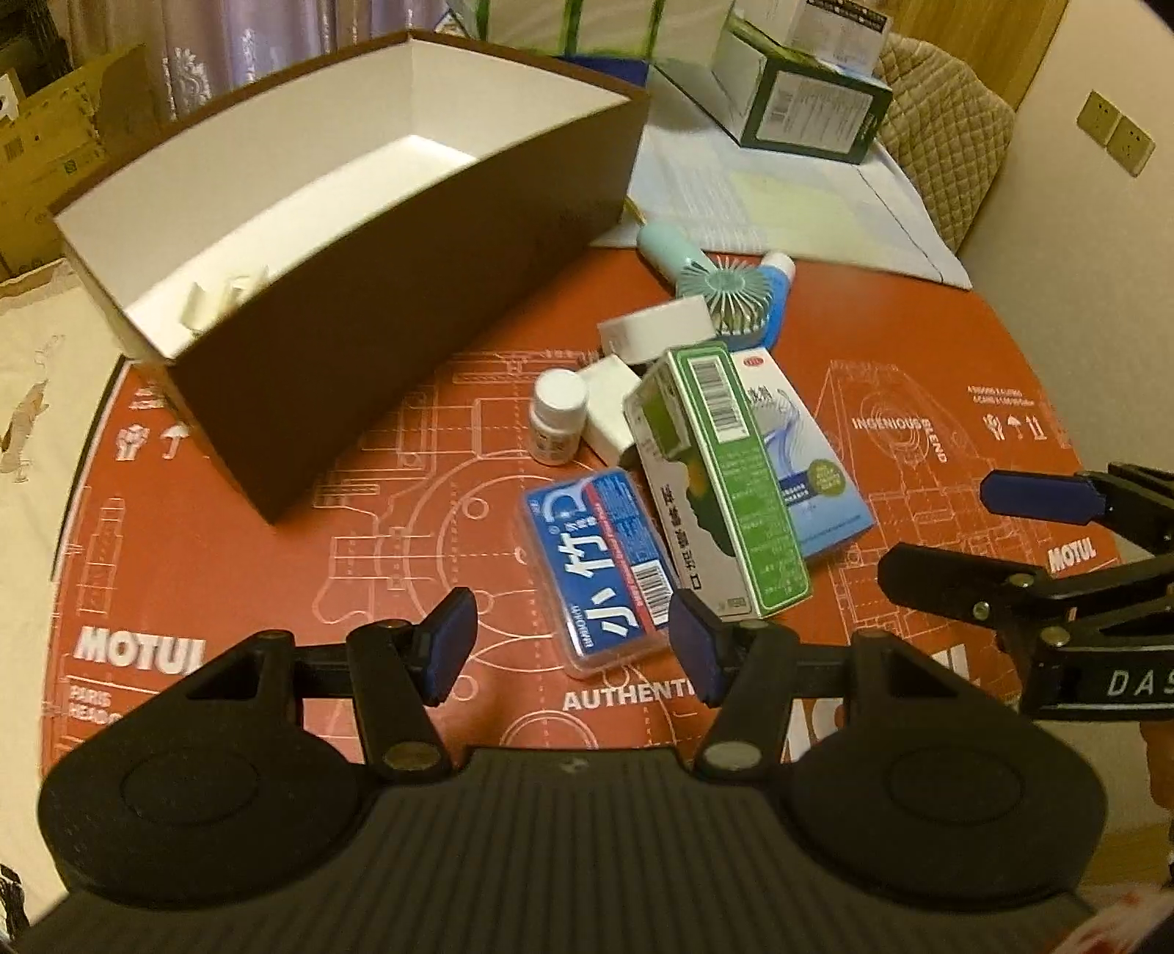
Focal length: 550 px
Hey, how wide's the small white bottle?
2.6 centimetres or so.
From the camera, how far is the desk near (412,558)?
Estimated at 24.4 centimetres.
Which would the camera see as farther away: the flat blue case or the white block?
The white block is further away.
What's the z-distance of the open brown box from the camera?
24.3 centimetres, roughly.
What does the flat blue case measure lengthwise?
around 8.1 centimetres
